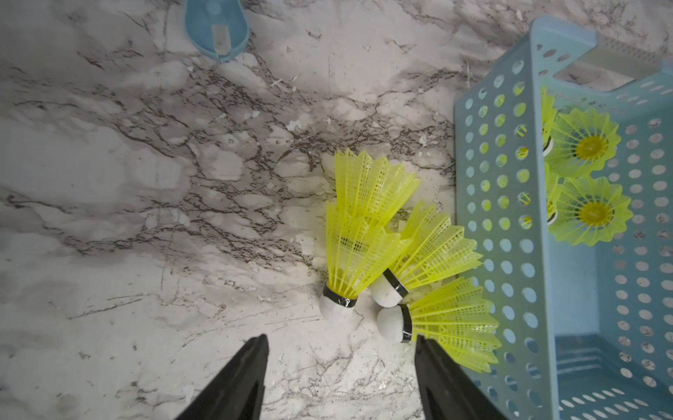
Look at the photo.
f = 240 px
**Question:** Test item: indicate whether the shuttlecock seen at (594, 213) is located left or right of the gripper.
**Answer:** For the shuttlecock seen at (594, 213), it's right.

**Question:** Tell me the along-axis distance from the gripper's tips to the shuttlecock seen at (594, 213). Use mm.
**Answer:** Something like 140 mm.

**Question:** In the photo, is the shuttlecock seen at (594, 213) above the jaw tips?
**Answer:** Yes.

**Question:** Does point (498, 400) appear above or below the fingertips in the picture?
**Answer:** Point (498, 400) appears below the fingertips in the picture.

